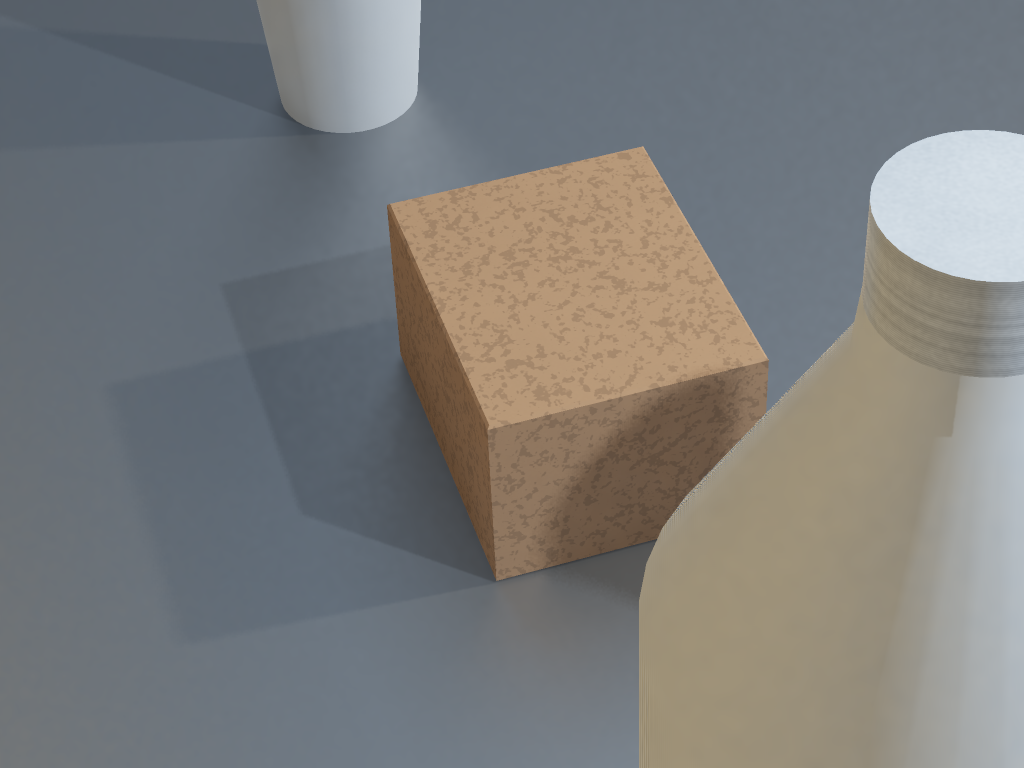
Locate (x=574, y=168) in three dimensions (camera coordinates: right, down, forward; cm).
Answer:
(1.8, -6.3, 71.2)

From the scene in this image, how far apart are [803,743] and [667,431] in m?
0.330

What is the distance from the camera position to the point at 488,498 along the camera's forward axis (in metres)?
0.658

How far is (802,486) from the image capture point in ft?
1.070

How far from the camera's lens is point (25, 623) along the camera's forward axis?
2.204ft

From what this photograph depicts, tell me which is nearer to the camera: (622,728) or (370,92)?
(622,728)

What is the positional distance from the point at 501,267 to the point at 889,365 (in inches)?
14.78

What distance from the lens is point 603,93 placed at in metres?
0.839

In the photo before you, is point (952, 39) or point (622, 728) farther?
point (952, 39)

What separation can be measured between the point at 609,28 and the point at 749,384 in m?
0.249

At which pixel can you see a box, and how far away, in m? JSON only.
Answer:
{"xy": [570, 354], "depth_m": 0.654}

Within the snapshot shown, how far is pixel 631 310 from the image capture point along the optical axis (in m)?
0.666

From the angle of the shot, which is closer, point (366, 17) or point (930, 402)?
point (930, 402)

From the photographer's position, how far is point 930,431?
311mm

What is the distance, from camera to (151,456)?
28.26 inches

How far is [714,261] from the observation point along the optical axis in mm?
773

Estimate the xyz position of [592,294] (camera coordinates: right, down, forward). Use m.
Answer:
(0.022, -0.025, 0.671)

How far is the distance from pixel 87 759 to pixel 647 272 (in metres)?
0.202
